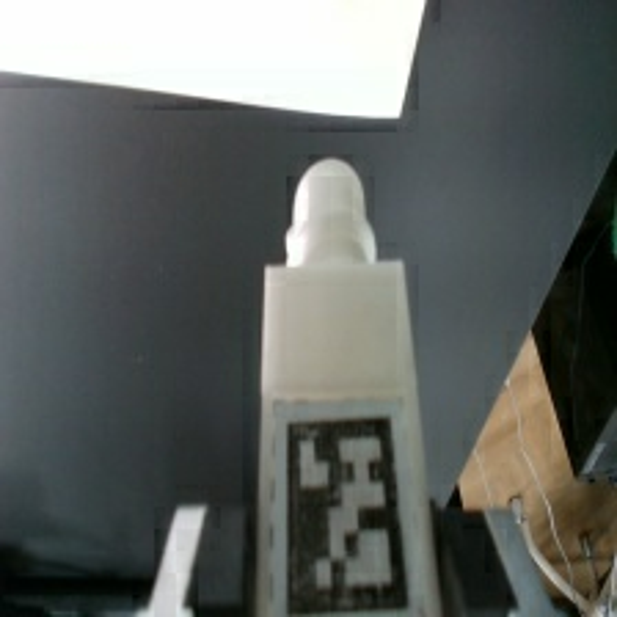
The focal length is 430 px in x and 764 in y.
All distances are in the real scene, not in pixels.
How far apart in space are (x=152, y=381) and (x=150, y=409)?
0.067ft

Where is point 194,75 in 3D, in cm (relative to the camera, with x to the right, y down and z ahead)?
(-4.9, -5.3, 18.0)

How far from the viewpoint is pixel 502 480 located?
6.346 ft

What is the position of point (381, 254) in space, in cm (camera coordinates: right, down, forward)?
(4.4, -1.7, 27.6)

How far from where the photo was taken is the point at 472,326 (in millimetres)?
315

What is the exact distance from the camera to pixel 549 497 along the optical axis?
204.5cm

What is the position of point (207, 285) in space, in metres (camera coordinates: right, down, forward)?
(-0.066, -0.007, 0.274)

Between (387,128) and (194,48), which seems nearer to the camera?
(194,48)

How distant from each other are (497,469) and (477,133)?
1.845 meters

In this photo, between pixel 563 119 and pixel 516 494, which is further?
pixel 516 494

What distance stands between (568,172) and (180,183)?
225 millimetres

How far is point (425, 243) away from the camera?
274 millimetres

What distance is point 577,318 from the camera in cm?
112.1

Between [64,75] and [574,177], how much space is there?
27.0cm

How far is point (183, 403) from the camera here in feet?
1.068

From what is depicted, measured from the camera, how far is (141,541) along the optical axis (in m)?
0.415

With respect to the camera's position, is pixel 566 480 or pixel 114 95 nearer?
pixel 114 95

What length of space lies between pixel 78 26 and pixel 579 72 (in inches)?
9.40

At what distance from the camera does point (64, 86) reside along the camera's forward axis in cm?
18.0

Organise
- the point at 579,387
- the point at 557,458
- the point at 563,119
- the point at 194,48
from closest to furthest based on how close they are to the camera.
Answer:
the point at 194,48
the point at 563,119
the point at 579,387
the point at 557,458

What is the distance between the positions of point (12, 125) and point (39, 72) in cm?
5.8

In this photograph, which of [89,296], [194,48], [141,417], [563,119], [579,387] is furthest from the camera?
[579,387]

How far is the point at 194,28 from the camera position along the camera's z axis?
17.3 cm
